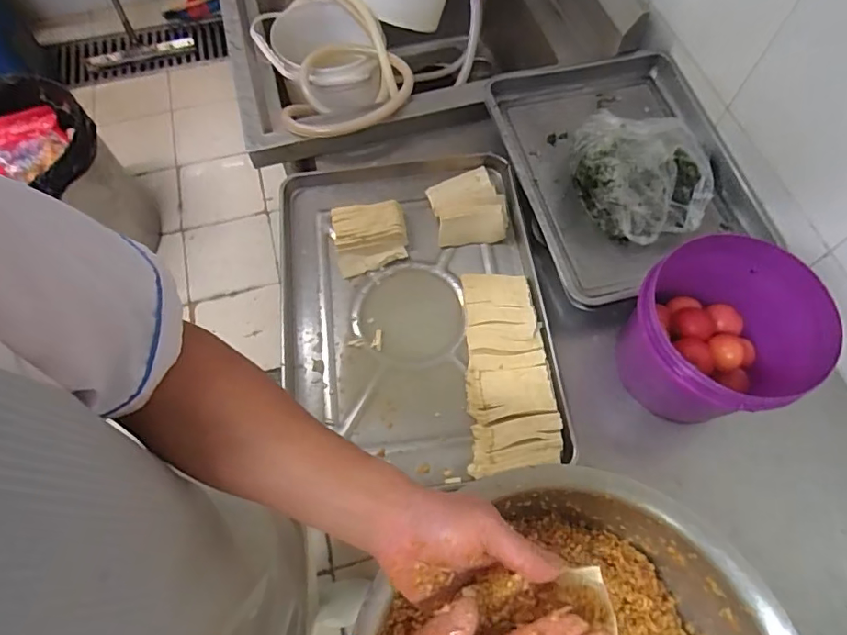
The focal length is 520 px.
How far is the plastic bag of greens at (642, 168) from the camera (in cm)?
86.4
